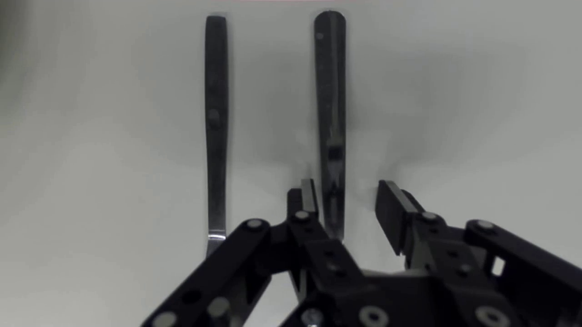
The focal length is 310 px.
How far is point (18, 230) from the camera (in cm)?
17.0
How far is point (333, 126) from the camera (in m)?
0.160
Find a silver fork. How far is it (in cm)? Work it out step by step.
Position in the image: (331, 105)
Opposite edges: (318, 125), (345, 125)
Span in the image = 345 - 318 = 27 px
Physical span ≈ 1.4 cm
Distance = focal length × physical span / span in the image = 310 × 1.4 / 27 = 16.1 cm
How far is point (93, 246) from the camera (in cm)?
17.1
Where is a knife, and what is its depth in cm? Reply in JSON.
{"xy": [216, 126], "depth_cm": 16.1}
